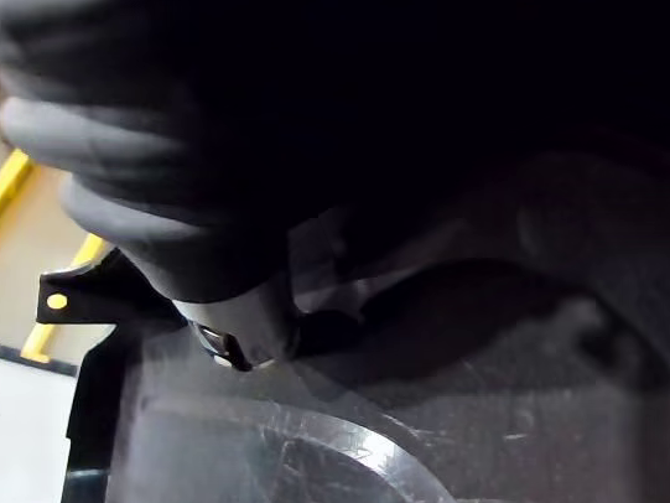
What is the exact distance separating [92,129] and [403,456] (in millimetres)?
77

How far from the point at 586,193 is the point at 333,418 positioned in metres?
0.071

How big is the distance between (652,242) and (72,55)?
8.3 cm

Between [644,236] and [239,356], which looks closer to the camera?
[644,236]

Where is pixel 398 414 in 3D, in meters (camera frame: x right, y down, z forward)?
(0.013, 0.034, 0.078)

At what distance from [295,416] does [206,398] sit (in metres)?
0.038

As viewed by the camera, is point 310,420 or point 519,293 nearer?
point 519,293

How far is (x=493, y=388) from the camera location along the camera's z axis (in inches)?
2.66

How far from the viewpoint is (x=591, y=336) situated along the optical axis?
6.2 cm

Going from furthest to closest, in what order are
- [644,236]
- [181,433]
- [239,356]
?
[181,433]
[239,356]
[644,236]

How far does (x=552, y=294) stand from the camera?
0.067 meters

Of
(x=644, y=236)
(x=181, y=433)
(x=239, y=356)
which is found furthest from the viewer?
(x=181, y=433)

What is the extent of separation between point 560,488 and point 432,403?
24 millimetres

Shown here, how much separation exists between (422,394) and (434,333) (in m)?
0.012

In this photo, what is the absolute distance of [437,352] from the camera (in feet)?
0.248

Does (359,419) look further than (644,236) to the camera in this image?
Yes

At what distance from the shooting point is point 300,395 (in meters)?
0.096

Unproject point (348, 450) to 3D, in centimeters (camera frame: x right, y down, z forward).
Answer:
(0.3, 4.4, 8.3)

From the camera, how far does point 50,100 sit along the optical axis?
0.141 feet

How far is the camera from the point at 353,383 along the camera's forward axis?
3.39 inches

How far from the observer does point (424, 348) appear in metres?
0.077

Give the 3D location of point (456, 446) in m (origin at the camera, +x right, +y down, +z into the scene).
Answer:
(0.023, 0.036, 0.069)

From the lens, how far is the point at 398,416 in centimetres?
7.7
